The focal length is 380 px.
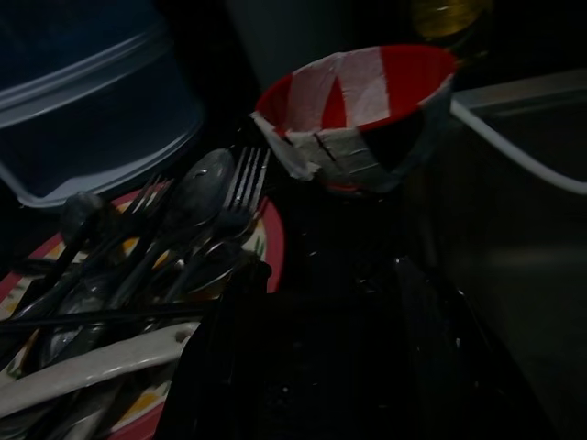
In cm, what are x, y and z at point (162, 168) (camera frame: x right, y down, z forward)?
(-13.8, -5.2, 38.5)

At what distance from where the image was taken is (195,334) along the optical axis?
0.277ft

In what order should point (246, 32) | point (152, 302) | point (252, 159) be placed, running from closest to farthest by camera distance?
1. point (152, 302)
2. point (252, 159)
3. point (246, 32)

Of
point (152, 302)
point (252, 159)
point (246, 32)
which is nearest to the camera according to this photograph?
point (152, 302)

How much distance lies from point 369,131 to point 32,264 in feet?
0.865

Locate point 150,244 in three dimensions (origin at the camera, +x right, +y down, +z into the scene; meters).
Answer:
(-0.097, 0.017, 0.247)

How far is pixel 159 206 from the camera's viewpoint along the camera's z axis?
0.266 metres

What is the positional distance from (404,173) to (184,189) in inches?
5.97

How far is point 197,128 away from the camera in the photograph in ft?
1.356

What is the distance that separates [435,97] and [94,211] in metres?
0.256

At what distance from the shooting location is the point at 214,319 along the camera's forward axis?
0.084 m

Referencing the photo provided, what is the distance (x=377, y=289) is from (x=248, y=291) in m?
0.123

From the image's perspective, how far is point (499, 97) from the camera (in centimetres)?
36.0

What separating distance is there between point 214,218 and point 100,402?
120 millimetres

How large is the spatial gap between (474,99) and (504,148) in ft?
0.192

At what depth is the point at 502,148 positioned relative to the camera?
350mm

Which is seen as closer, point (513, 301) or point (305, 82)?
point (305, 82)

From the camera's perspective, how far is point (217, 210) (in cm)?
24.9

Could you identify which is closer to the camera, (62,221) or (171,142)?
(62,221)

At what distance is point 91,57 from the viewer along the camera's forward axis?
312 millimetres

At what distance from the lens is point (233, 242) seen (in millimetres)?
232

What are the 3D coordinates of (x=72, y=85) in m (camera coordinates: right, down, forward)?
(-0.186, -0.111, 0.310)
